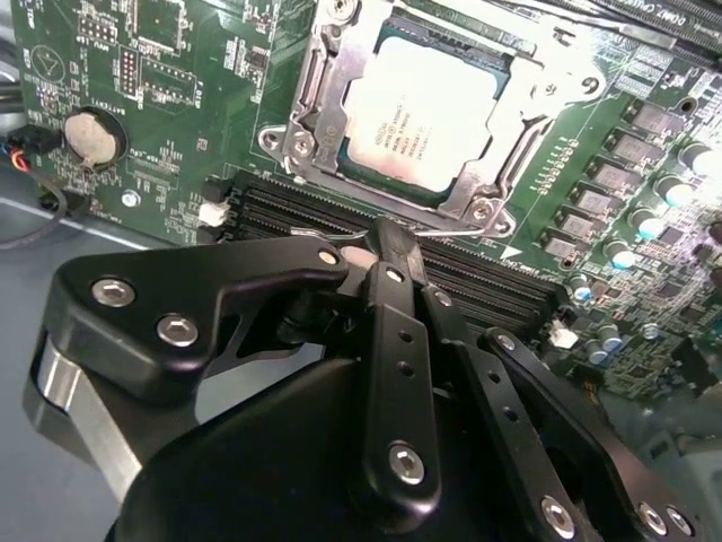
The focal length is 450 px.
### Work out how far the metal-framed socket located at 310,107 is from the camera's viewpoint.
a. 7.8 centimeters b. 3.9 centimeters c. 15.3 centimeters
c. 15.3 centimeters

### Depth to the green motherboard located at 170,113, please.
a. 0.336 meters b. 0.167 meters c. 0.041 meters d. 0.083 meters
b. 0.167 meters

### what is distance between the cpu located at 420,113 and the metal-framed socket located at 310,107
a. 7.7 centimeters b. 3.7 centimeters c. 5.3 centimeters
b. 3.7 centimeters

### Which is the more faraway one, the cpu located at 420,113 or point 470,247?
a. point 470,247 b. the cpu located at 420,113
a. point 470,247

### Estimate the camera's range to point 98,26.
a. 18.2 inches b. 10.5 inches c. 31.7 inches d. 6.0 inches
d. 6.0 inches

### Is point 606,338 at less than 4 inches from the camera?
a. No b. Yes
a. No

